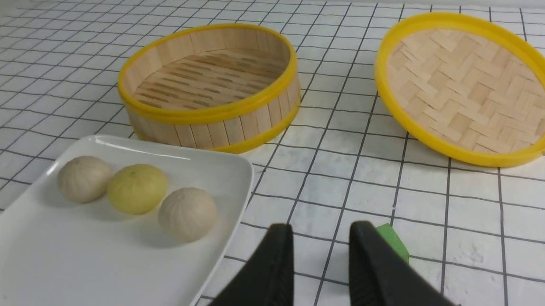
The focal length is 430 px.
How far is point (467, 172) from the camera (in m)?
0.450
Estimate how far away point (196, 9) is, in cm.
86.2
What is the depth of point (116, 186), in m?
0.421
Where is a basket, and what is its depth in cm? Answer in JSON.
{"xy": [209, 88], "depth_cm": 57.6}
